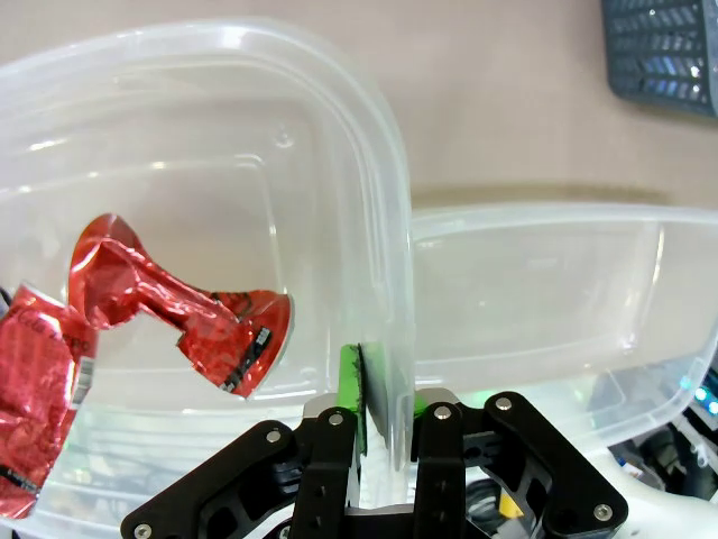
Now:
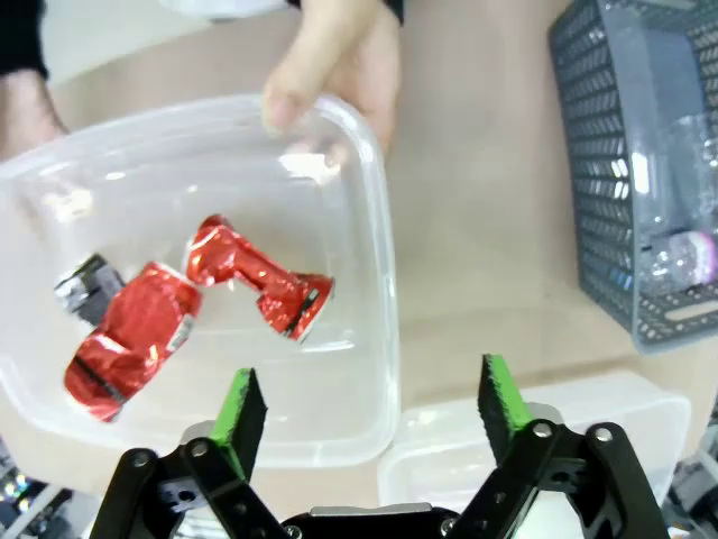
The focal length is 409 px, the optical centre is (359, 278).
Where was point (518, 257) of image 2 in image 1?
[543, 29]
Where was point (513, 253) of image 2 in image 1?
[537, 22]
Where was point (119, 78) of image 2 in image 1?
out of view
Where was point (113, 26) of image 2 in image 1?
out of view
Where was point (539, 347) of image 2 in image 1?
[565, 150]
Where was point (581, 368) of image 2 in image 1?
[610, 192]
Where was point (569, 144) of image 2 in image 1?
out of view
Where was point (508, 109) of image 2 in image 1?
out of view
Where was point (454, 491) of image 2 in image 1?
[450, 359]
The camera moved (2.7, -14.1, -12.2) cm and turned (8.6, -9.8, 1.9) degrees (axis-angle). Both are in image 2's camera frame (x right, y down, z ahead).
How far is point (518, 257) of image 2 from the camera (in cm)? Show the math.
In image 1: (543, 29)
Lens distortion: too large to triangulate
Depth by eye: about 37.4 cm
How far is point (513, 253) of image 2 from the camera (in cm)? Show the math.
In image 1: (537, 22)
Lens distortion: too large to triangulate
Depth by eye: about 37.3 cm
